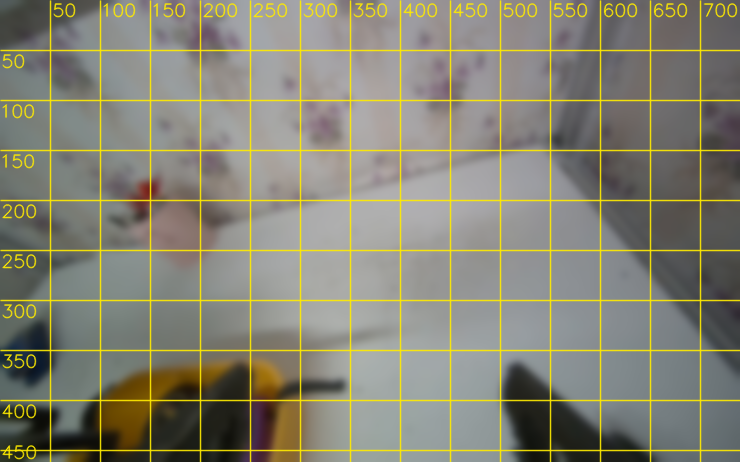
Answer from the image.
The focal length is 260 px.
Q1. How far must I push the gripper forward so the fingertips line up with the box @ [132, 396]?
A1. Approximately 140 millimeters.

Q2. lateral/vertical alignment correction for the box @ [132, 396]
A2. The move is 306 millimeters to the left and 235 millimeters down.

